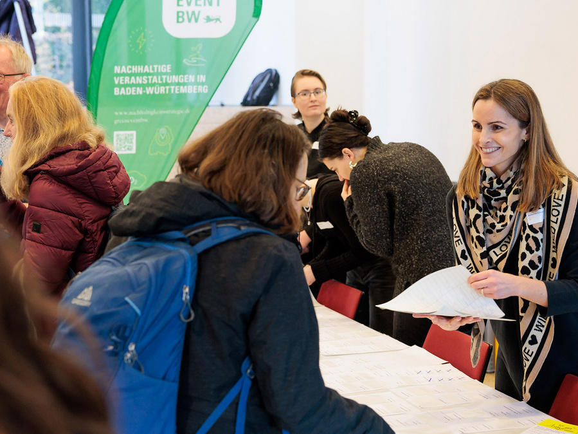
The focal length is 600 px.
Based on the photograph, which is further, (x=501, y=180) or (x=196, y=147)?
(x=501, y=180)

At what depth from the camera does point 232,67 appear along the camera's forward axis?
640cm

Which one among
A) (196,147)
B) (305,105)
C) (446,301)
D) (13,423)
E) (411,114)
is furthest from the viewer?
(411,114)

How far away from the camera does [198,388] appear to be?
1.25m

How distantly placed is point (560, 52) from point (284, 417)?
373 centimetres

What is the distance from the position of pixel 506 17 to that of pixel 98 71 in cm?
311

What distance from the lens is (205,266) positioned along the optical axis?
1236 mm

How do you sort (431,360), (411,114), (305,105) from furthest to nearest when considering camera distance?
(411,114)
(305,105)
(431,360)

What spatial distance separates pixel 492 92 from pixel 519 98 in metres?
0.09

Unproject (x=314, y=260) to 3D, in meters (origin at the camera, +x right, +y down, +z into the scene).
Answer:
(0.15, 0.25, 3.39)

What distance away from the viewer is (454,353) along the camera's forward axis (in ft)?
7.32

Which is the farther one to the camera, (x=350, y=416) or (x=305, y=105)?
(x=305, y=105)

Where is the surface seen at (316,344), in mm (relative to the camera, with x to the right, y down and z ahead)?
(56, 264, 1243)

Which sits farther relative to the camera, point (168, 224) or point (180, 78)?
point (180, 78)

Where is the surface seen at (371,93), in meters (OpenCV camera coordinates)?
(0.80, -1.19, 5.80)

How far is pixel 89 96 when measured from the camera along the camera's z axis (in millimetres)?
4601

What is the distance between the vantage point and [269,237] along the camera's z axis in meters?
1.24

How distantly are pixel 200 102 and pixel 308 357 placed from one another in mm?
3765

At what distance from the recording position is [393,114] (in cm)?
571

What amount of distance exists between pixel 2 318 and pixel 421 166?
238 cm

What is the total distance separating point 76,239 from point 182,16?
9.88ft

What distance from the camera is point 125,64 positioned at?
456 cm

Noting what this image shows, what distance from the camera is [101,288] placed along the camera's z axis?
117 centimetres
